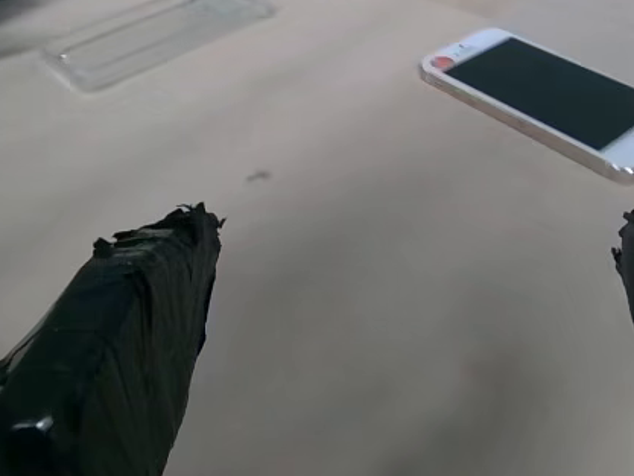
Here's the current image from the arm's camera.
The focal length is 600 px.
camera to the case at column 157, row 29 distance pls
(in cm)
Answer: 35.1 cm
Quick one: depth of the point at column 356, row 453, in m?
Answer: 0.151 m
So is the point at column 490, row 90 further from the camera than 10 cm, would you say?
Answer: Yes
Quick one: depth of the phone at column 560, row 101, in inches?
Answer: 9.6 in
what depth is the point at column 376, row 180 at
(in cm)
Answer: 22.8 cm
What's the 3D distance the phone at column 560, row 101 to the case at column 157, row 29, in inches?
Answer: 9.2 in
